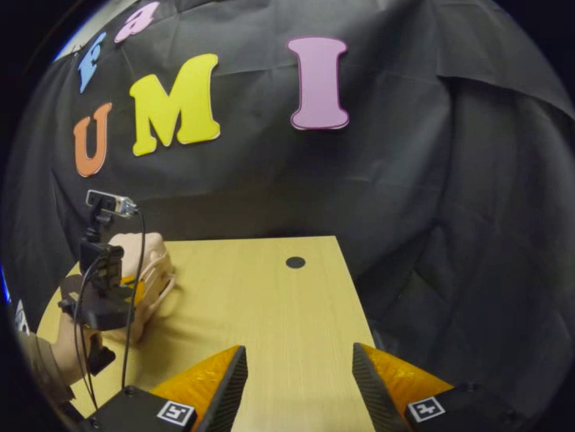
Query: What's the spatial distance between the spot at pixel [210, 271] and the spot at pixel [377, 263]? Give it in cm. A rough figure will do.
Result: 63 cm
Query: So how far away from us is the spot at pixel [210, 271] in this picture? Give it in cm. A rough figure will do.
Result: 73 cm
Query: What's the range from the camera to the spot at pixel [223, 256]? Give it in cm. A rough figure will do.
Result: 80 cm
